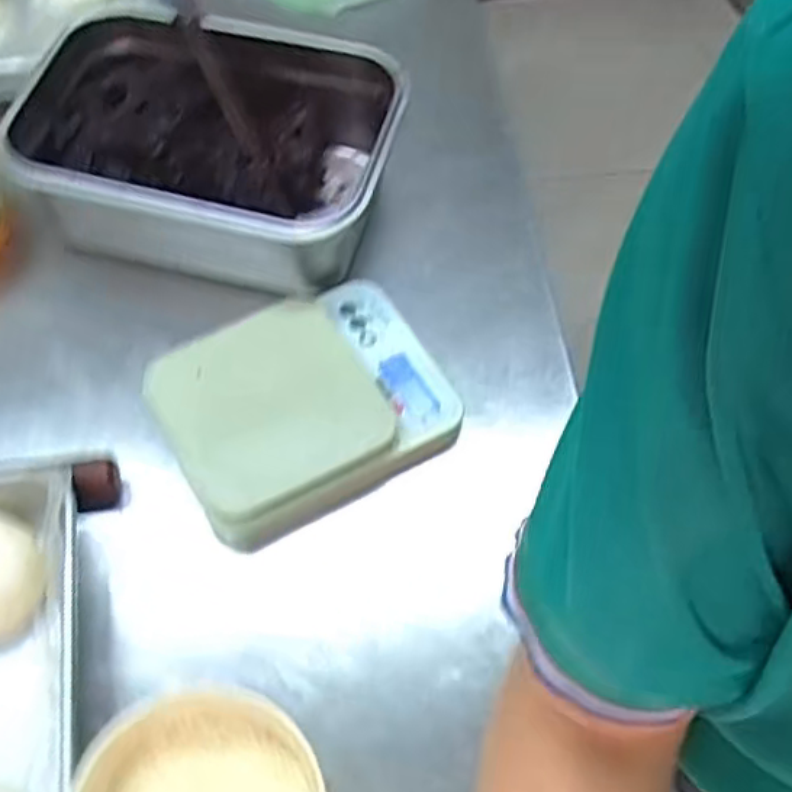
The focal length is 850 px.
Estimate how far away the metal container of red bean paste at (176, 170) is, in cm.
66.7
